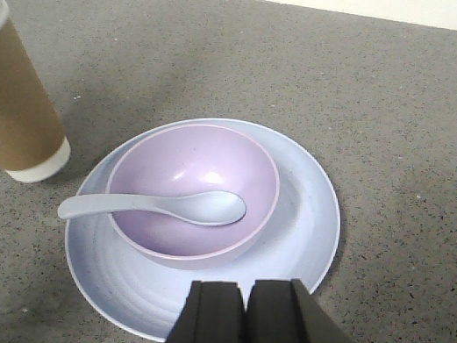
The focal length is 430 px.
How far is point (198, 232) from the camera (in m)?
0.37
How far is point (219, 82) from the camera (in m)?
0.51
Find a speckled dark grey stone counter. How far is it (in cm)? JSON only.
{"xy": [403, 105], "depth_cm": 47.9}
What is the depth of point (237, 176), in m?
0.39
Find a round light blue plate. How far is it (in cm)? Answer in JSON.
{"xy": [307, 220], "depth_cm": 37.5}
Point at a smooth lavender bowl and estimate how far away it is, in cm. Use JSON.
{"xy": [185, 167], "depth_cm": 39.1}
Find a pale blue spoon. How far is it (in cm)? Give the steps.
Pixel: (153, 206)
Opposite edges: (58, 208), (246, 208)
Apparent span = 246 - 58 = 188 px
Real span ~ 15.0 cm
Depth = focal length * real span / apparent span = 430 * 15.0 / 188 = 34.3 cm
